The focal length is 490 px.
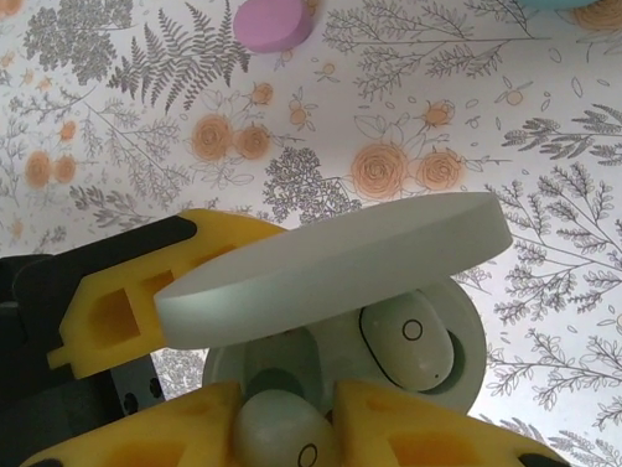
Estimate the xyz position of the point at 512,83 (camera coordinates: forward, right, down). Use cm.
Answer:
(31.6, 13.0, -9.7)

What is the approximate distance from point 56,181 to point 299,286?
48.7cm

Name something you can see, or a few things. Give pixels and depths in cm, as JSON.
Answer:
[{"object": "closed pink case", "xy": [273, 19], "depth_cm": 35.7}, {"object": "open pale green charging case", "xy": [464, 343], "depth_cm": 10.0}, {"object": "raised lid", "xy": [338, 261], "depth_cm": 6.2}]

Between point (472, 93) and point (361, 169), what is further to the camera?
point (361, 169)

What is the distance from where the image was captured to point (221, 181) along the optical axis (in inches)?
15.61

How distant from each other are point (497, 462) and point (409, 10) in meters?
0.341

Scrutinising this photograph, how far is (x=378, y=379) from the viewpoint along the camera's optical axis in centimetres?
9.9

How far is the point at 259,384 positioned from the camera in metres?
0.090

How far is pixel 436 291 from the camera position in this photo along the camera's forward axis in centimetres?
9.9

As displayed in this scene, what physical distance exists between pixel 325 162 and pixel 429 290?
10.71 inches

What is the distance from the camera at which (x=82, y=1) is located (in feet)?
1.548

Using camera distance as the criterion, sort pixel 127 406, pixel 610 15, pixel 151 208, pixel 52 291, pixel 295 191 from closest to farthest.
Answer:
pixel 52 291 → pixel 127 406 → pixel 610 15 → pixel 295 191 → pixel 151 208

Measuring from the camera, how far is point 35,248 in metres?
0.479

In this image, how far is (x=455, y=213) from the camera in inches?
2.62

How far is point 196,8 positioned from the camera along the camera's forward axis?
0.415 m

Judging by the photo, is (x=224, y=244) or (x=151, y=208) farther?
(x=151, y=208)

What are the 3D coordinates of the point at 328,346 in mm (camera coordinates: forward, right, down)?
(97, 3, 22)

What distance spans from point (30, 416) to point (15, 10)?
569mm
